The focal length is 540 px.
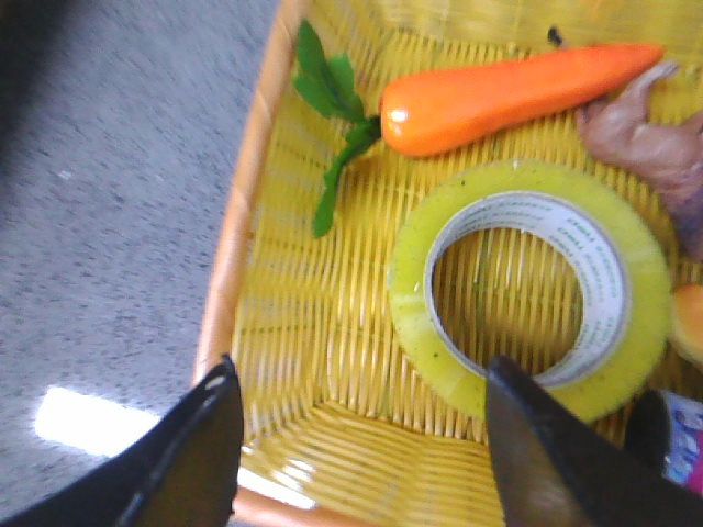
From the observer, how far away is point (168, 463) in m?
0.079

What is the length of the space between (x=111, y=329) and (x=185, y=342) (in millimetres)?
42

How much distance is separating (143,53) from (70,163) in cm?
8.1

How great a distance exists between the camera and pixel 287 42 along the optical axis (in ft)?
0.831

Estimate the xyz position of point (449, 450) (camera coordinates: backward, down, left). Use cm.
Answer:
(-24.3, 8.9, -4.2)

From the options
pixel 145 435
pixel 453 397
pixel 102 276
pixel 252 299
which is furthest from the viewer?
pixel 102 276

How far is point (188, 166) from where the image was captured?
1.027 ft

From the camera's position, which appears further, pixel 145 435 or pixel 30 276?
pixel 30 276

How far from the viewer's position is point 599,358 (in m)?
0.219

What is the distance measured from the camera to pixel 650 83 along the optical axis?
0.865ft

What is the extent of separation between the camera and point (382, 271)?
28.0 cm

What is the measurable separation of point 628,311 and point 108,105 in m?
0.304

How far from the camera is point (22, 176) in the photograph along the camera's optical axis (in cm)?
32.1

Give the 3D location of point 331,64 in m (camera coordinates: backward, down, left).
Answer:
(-0.270, -0.094, 0.012)

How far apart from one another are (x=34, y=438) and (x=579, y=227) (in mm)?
290

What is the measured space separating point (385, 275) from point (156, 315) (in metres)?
0.126

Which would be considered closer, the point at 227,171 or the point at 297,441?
the point at 297,441

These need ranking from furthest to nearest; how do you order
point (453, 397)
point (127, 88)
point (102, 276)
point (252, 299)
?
point (127, 88) > point (102, 276) > point (252, 299) > point (453, 397)

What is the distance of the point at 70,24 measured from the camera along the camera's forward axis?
13.69 inches

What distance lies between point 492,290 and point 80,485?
0.226m

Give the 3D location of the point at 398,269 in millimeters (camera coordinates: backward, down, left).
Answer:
(-231, 7, -18)

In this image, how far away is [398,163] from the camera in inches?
11.50

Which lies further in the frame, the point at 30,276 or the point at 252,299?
the point at 30,276
